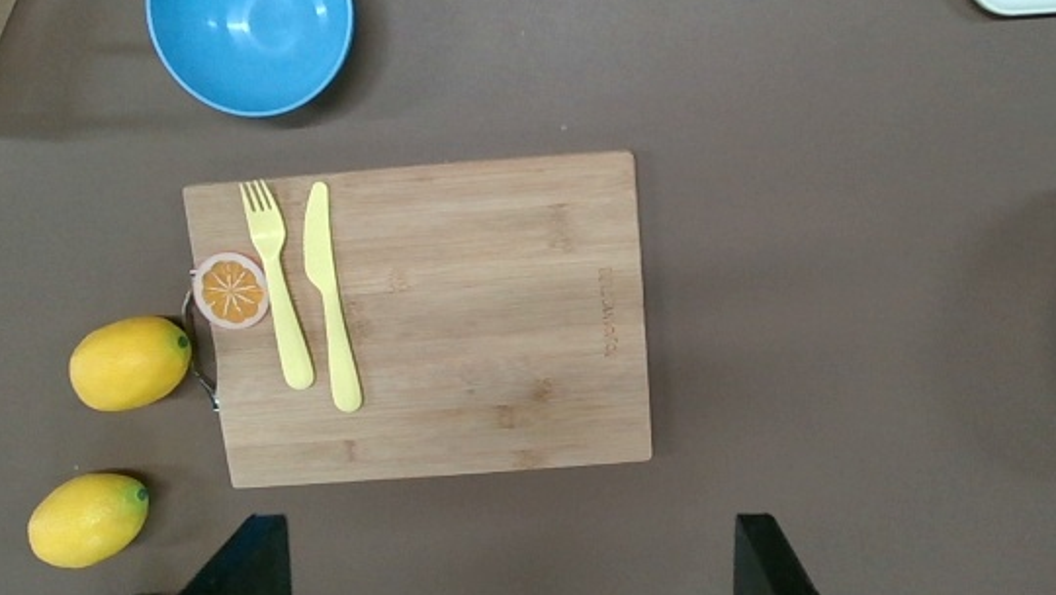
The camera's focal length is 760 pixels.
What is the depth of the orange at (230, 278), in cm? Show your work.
Actual size ≈ 5.6 cm
Endpoints: (230, 253), (230, 327)
Size in the image = 327 − 253 = 74 px
Depth = focal length × actual size ÷ size in the image = 760 × 5.6 ÷ 74 = 57.5 cm
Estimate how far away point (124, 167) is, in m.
0.56
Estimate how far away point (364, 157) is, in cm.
55.6
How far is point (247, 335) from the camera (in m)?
0.56
